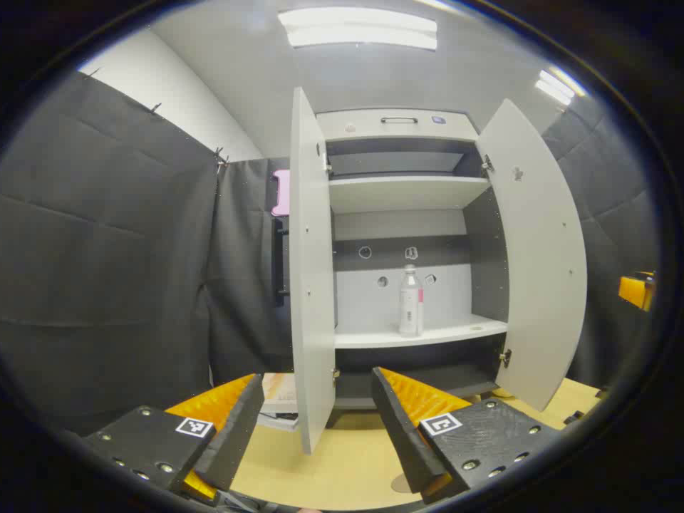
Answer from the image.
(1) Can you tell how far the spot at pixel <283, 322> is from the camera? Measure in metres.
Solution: 0.977 m from the camera.
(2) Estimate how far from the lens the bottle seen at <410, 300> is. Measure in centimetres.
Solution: Roughly 55.9 cm from the viewpoint.
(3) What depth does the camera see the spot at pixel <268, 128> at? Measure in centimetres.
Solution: Somewhere near 234.9 cm.
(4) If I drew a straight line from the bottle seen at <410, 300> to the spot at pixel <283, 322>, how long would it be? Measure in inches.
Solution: ~25.4 in
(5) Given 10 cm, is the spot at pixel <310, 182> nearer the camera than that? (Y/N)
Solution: N
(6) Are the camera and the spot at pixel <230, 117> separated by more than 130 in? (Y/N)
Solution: N
